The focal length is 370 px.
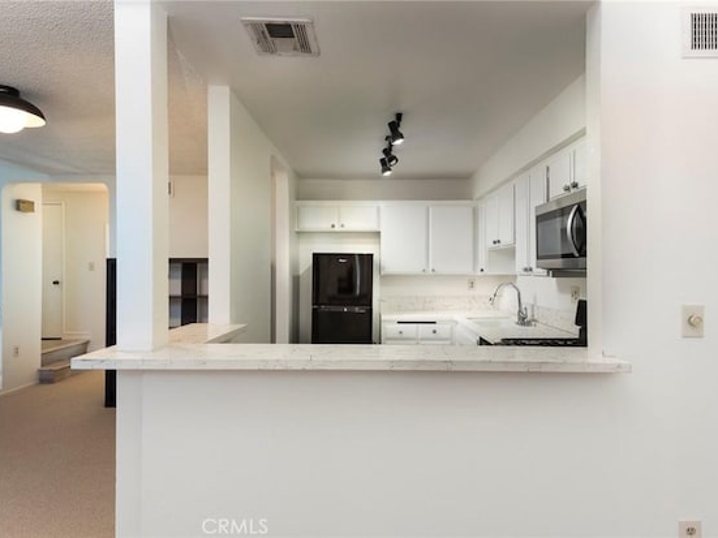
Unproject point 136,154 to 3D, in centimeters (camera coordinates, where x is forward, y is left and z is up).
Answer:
(148, 86, 44)

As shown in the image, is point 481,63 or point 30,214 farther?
point 30,214

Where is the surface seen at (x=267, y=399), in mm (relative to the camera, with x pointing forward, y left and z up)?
(1448, 347, -499)

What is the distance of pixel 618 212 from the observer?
141 cm

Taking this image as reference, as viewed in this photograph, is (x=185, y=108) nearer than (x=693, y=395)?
No

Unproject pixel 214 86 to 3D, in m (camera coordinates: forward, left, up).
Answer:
(2.21, 0.84, 1.06)

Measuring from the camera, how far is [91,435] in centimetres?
320

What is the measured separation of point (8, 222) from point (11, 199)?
261mm

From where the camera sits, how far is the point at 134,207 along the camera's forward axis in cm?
148

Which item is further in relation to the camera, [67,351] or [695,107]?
[67,351]

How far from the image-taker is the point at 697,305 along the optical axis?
139cm

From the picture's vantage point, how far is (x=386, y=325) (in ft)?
13.5

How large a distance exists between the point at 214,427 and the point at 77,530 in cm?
136

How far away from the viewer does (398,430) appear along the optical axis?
1425 mm

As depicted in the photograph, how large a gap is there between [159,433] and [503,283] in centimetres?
387

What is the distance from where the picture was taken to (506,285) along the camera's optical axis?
4159 mm

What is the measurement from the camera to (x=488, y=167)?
3.82 meters

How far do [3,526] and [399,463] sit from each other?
2.27m

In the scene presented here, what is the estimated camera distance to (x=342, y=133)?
3048 millimetres

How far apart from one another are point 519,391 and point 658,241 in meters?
0.79

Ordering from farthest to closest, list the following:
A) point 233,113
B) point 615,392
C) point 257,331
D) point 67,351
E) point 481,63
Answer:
1. point 67,351
2. point 257,331
3. point 233,113
4. point 481,63
5. point 615,392

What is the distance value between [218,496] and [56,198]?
6.67m

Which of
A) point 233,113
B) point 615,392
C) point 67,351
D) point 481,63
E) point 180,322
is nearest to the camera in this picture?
point 615,392
